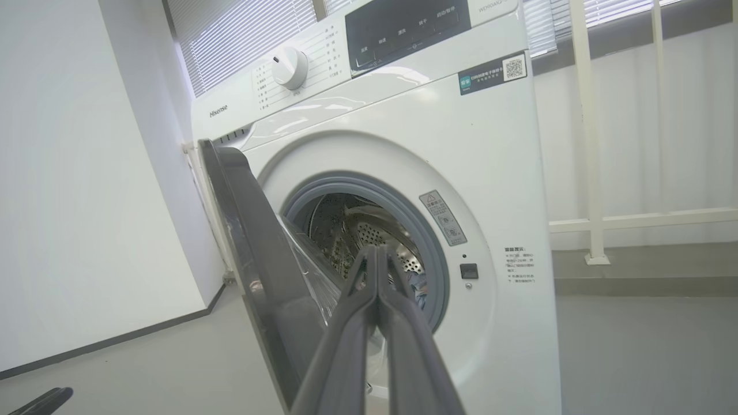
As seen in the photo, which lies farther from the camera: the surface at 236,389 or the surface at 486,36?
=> the surface at 236,389
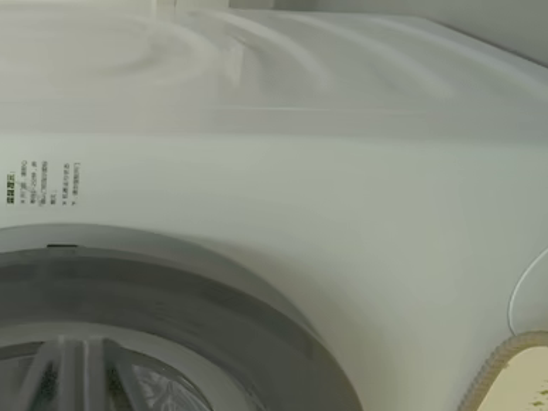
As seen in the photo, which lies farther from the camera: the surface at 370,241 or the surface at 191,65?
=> the surface at 191,65
